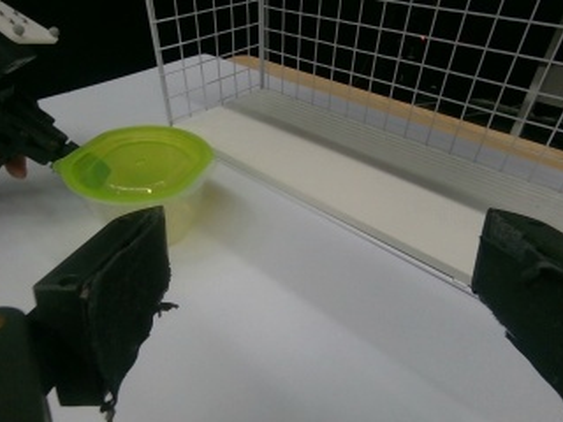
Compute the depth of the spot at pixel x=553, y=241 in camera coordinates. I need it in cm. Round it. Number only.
8

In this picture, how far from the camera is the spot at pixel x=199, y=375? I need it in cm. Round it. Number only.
22

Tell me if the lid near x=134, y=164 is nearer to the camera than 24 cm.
No

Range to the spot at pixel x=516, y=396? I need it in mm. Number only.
213

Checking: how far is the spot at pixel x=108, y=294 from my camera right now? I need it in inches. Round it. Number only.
3

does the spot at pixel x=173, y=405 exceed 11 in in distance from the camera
No

